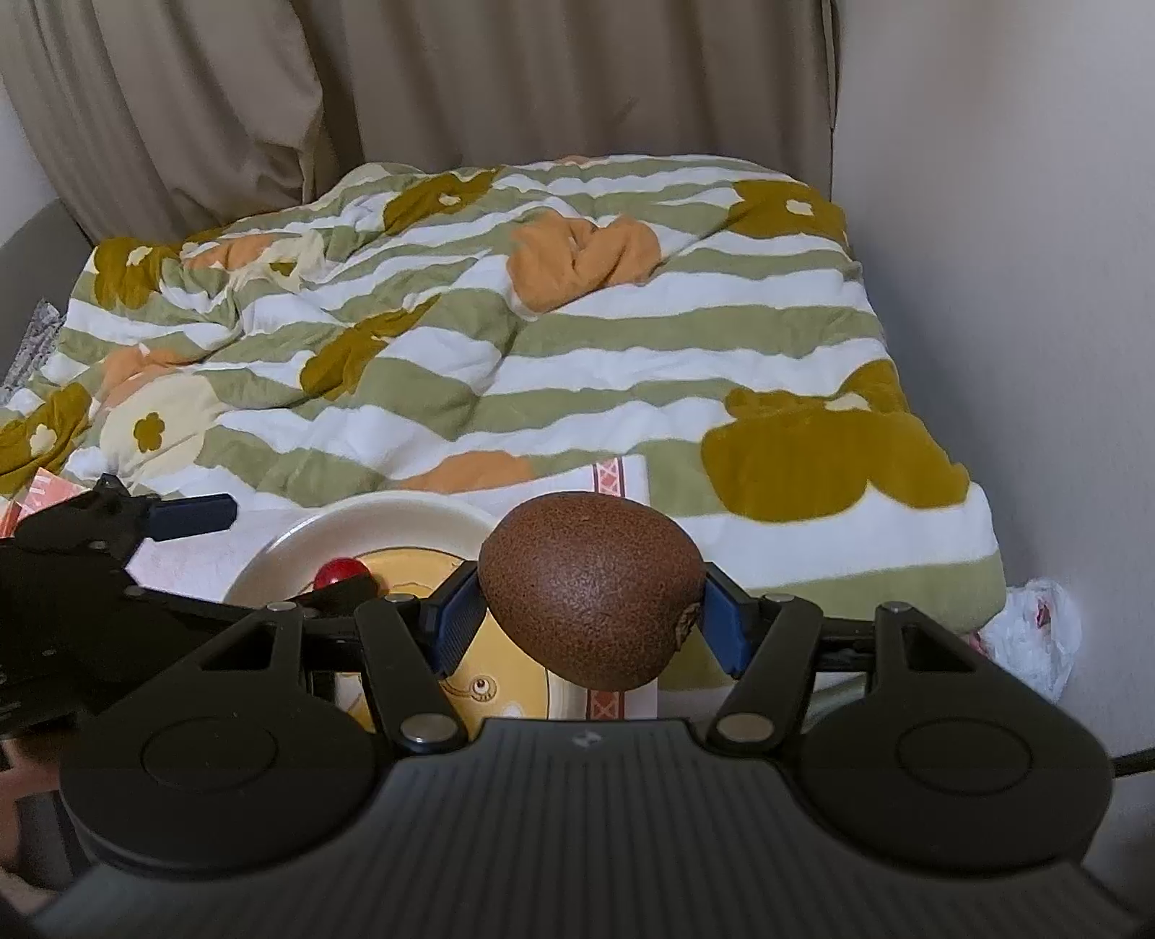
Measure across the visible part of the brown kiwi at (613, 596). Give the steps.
Actual span: about 5.1 cm
Opposite edges: (504, 518), (679, 644)
Span in the image = sqrt((679 - 504)^2 + (644 - 518)^2) = 216 px
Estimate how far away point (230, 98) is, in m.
0.84
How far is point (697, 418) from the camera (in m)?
0.49
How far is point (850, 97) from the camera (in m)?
0.79
